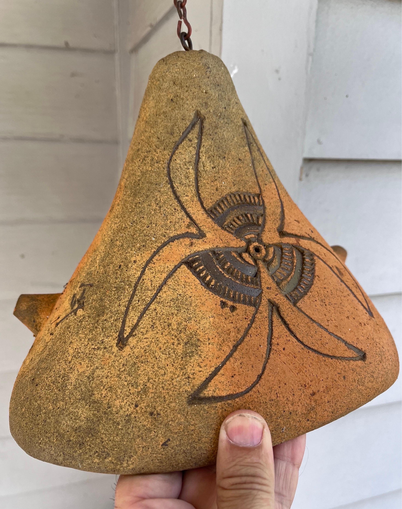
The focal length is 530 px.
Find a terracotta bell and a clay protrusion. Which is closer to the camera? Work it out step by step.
Terracotta bell: pixel (193, 301), depth: about 21.4 cm
Clay protrusion: pixel (35, 309), depth: about 25.1 cm
Compare the depths: 21.4 < 25.1
Answer: terracotta bell
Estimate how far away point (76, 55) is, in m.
0.351
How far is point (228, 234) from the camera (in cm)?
23.2
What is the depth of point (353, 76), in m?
0.332
